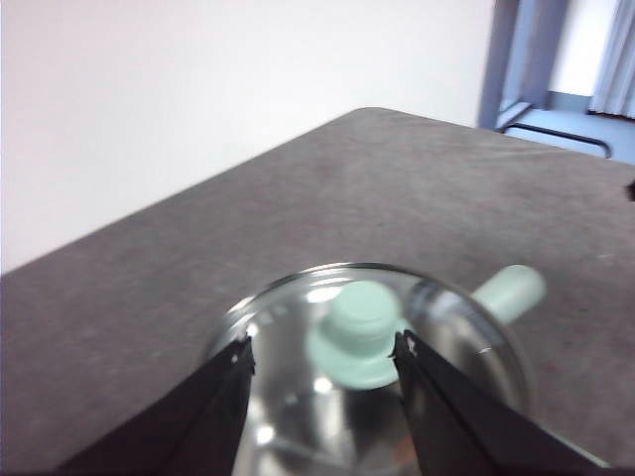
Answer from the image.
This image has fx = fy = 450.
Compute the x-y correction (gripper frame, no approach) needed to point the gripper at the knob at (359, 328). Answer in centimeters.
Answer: 1.4 cm to the right, then 3.2 cm down.
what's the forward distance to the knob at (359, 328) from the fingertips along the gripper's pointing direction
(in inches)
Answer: Approximately 2.4 in.
